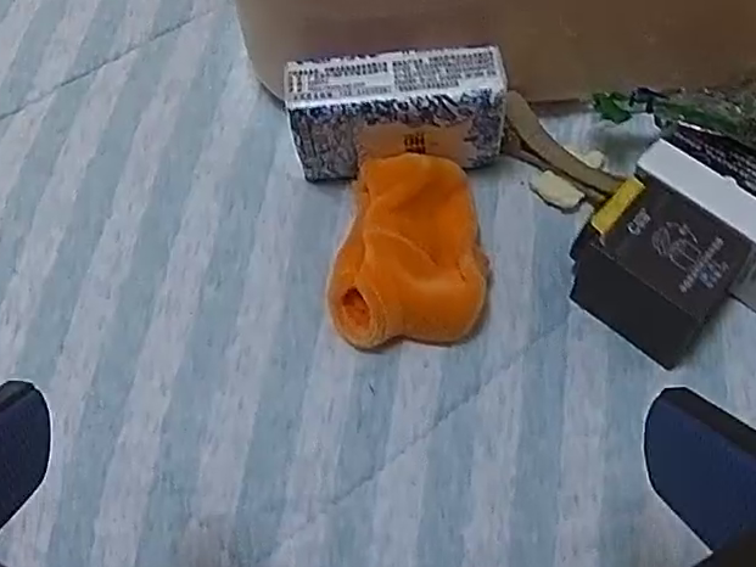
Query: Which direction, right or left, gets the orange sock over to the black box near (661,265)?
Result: right
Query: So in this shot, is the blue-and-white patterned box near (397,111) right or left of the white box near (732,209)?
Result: left
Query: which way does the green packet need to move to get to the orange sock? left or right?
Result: left
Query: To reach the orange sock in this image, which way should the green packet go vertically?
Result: down
